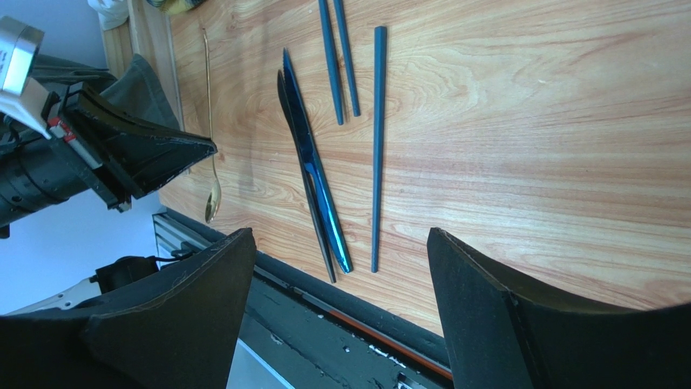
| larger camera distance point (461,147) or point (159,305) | Point (461,147). |
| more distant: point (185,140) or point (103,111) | Point (185,140). |
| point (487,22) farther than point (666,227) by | 4 centimeters. |
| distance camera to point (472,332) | 10 centimeters. |
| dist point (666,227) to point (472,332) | 12 centimeters. |
